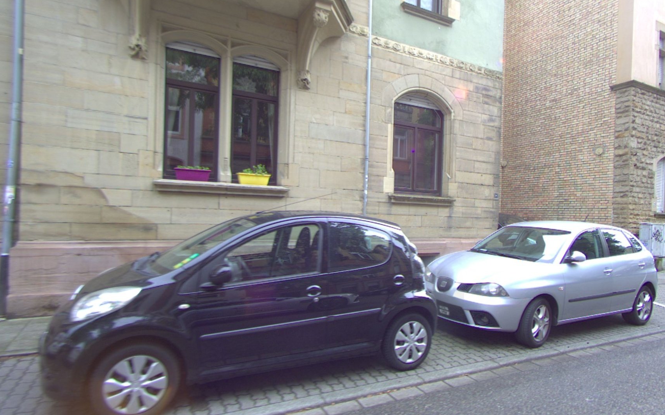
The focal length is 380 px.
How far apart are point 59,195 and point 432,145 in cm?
682

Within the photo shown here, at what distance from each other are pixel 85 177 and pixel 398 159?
26.8 feet

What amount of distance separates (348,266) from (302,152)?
3.29 metres

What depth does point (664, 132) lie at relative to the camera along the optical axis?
39.9 ft

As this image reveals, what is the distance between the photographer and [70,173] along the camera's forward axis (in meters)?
5.05

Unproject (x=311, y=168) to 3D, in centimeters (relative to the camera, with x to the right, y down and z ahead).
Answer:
(-35, -63, 649)

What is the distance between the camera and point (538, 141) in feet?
45.2

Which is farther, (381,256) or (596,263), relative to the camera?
(596,263)

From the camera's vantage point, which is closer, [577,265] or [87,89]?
[577,265]

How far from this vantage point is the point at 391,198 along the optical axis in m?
7.43

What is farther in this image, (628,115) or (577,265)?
(628,115)

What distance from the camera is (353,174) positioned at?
270 inches

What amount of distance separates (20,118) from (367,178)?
5104mm

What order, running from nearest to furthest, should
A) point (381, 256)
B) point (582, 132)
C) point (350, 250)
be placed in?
point (381, 256) → point (350, 250) → point (582, 132)

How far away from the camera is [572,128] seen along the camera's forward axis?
1263 cm

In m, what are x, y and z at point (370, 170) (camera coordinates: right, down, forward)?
(0.72, -0.68, 7.25)

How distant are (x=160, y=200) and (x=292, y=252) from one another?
8.31ft

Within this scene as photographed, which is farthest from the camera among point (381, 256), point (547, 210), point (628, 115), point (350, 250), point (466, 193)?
point (547, 210)

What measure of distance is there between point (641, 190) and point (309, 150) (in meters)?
11.2

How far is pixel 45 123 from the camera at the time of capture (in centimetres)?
493

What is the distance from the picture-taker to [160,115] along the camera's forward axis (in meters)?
5.74

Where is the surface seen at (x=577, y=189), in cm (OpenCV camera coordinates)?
(808, -59, 1245)

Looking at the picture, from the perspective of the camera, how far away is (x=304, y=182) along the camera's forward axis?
21.2 feet
